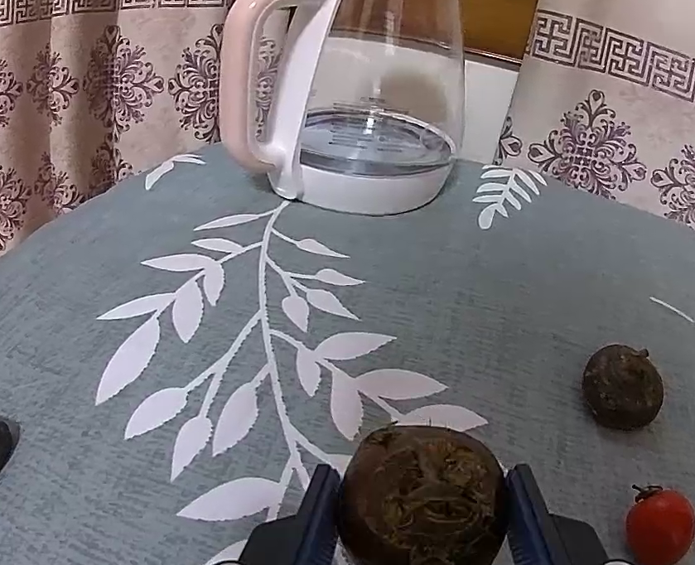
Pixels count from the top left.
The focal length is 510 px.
Which is at less depth: the spot at pixel (605, 21) or the spot at pixel (277, 552)?
spot at pixel (277, 552)
How long would a straight line from the spot at pixel (150, 201) to the spot at pixel (489, 379) be in cm? Digits only.
24.9
is the spot at pixel (150, 201) further away than 20 centimeters from cam
(yes/no)
yes
Determine whether the spot at pixel (489, 379) is positioned farther from the camera than the spot at pixel (115, 207). (yes/no)
no
